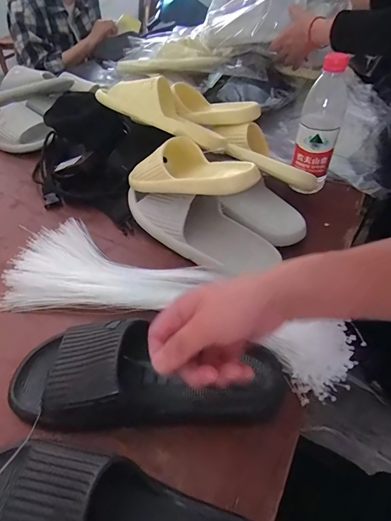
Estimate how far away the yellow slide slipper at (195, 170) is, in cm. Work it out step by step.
Opposite edges: (130, 173), (261, 178)
Real size parallel to the image plane ≈ 19.4 cm
Size in the image = √((261 - 130)² + (178 - 173)²) = 131 px
Focal length ≈ 350 px
Depth = focal length · real size / size in the image = 350 · 19.4 / 131 = 51.8 cm
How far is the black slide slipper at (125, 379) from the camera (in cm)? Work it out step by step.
Opposite edges: (8, 387), (285, 375)
Real size parallel to the image plane ≈ 27.7 cm
Size in the image = √((285 - 8)² + (387 - 375)²) = 277 px
Depth = focal length · real size / size in the image = 350 · 27.7 / 277 = 35.0 cm
